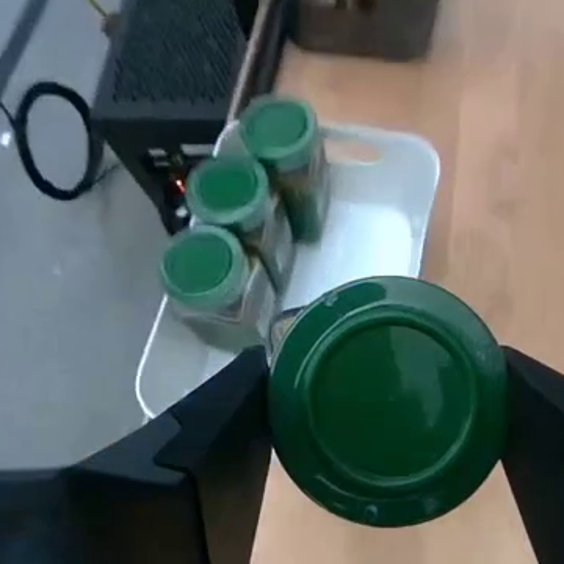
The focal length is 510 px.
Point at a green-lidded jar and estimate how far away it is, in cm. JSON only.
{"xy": [387, 389], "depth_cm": 8.6}
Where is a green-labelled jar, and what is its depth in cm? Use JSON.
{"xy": [216, 282], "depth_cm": 24.9}
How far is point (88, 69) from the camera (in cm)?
158.8
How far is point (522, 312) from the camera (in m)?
0.350
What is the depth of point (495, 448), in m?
0.088
